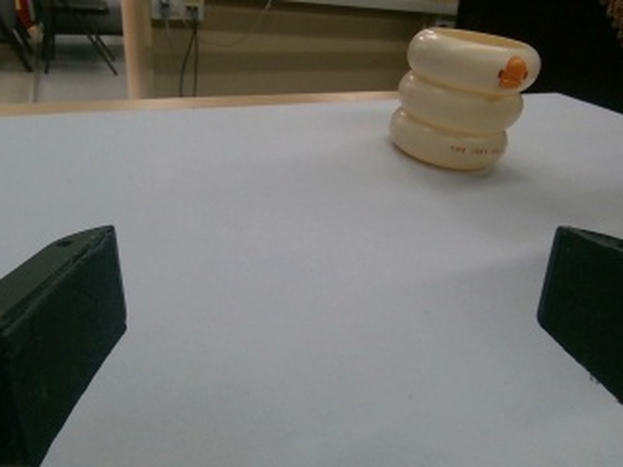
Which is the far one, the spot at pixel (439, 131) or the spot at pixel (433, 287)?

The spot at pixel (439, 131).

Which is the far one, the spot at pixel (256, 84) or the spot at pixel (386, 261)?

The spot at pixel (256, 84).

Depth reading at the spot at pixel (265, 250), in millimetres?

236 mm.

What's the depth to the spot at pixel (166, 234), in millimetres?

233 mm.

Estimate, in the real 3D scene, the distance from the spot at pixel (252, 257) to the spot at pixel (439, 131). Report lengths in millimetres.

210 mm.

